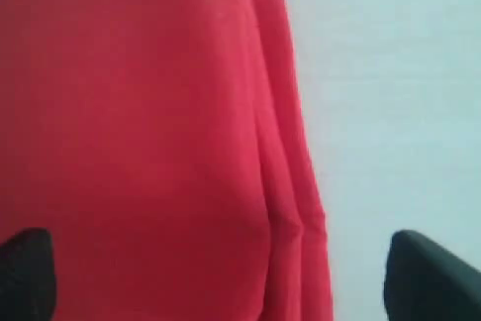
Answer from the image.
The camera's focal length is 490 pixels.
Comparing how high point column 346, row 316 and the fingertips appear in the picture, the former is lower.
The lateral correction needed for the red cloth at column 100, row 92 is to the left.
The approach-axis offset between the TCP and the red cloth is 6.1 cm.
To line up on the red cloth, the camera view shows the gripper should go up.
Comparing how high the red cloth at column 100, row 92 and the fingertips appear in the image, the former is higher.
